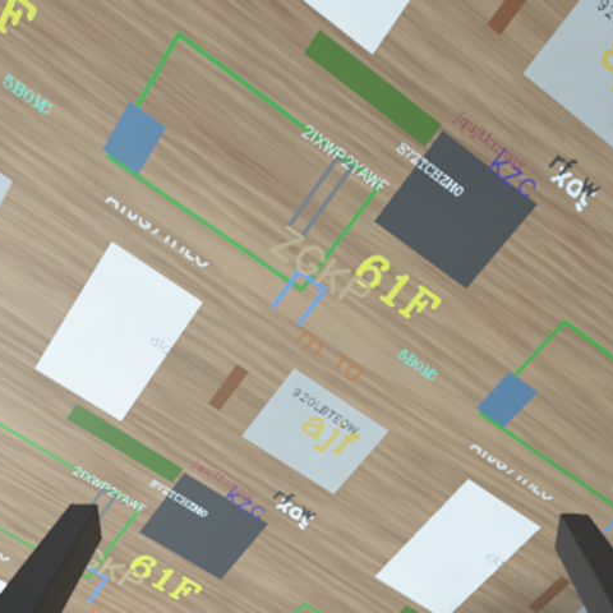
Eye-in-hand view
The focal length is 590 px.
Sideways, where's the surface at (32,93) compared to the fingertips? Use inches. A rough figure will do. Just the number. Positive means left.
5
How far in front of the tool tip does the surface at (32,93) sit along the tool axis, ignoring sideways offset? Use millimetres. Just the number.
144
